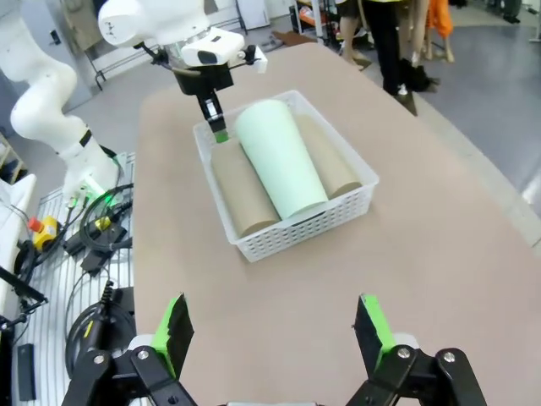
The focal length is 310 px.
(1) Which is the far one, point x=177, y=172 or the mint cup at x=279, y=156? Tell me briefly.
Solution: The more distant is point x=177, y=172.
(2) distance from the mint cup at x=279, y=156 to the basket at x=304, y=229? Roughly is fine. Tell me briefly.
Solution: approx 10 cm
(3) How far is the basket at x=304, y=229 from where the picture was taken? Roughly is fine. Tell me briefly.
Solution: Roughly 41 cm from the viewpoint.
